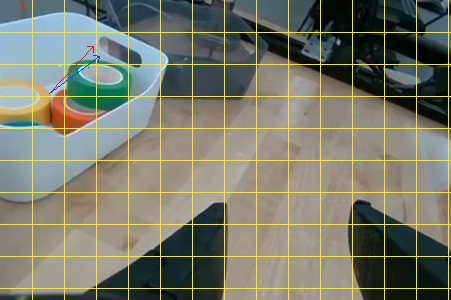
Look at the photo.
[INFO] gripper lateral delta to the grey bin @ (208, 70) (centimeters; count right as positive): -6.5
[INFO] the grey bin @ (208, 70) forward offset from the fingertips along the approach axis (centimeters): 37.9
